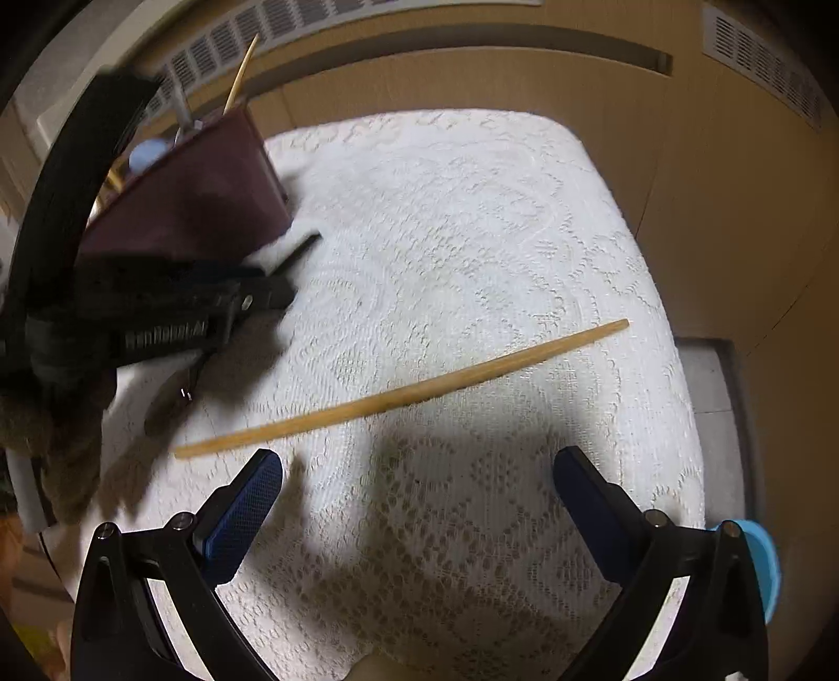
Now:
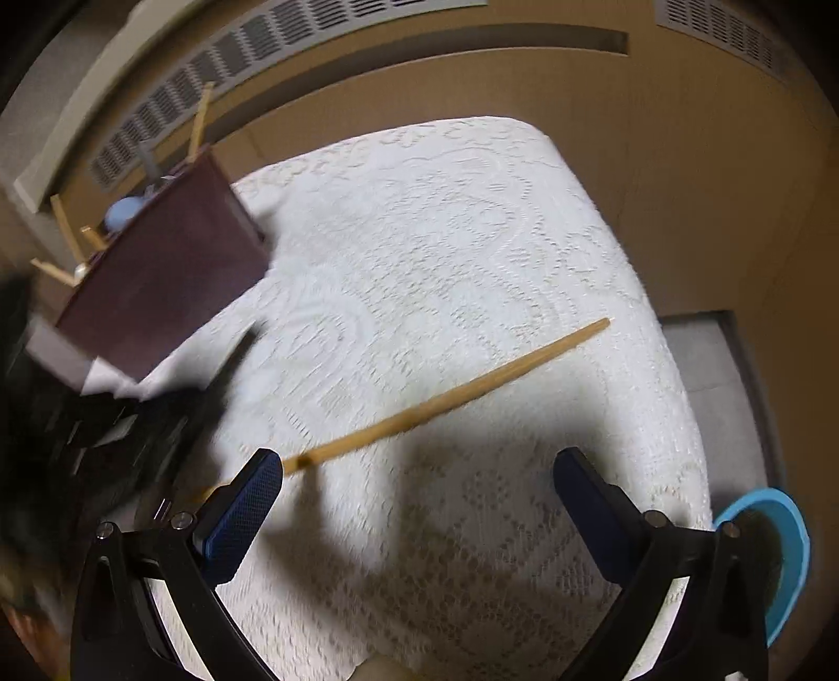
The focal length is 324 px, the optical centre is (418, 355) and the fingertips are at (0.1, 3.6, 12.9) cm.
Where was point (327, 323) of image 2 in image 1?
[345, 287]
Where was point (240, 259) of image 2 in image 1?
[263, 215]
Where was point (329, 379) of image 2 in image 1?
[342, 342]
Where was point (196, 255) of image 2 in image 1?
[218, 205]
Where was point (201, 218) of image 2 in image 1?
[227, 170]
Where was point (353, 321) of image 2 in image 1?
[374, 289]
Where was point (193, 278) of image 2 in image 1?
[211, 227]
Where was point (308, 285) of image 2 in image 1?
[329, 248]
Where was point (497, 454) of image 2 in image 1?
[509, 437]
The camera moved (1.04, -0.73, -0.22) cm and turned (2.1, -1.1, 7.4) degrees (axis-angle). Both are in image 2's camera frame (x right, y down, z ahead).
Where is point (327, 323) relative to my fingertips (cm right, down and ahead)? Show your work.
Same point in image 1: (345, 287)
Lens distortion: small
With the camera's turn undone = (345, 287) rotated by (-2.1, 1.1, -7.4) degrees = (345, 309)
Shift in x = 345 − 327 = 18 px
Pixels from centre = 345 − 418 = -73 px
Depth = (focal length × move right − pixels from centre × move ahead) ÷ shift = (324 × 1.04 − (-73) × (-0.22)) ÷ 18 = (336.96 − 16.06) ÷ 18 = 320.9 ÷ 18 = 17.8 cm
Right of the camera ≈ -5.2 cm
Down from the camera ≈ -1.8 cm
From the fingertips = (right, down, depth) − fingertips = (-5.2, -1.8, 17.8) − (0.1, 3.6, 12.9) = (-5.3, -5.4, 4.9) cm
Would closing now pinch that exact spot? no
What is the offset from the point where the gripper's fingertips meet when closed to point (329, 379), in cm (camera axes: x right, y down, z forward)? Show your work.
Same point in image 1: (342, 342)
Lens distortion: too large to triangulate
Estimated depth ≈ 15.4 cm
Right of the camera ≈ -4.4 cm
Down from the camera ≈ 1.1 cm
From the fingertips = (right, down, depth) − fingertips = (-4.4, 1.1, 15.4) − (0.1, 3.6, 12.9) = (-4.5, -2.5, 2.5) cm
Would closing now pinch that exact spot? no
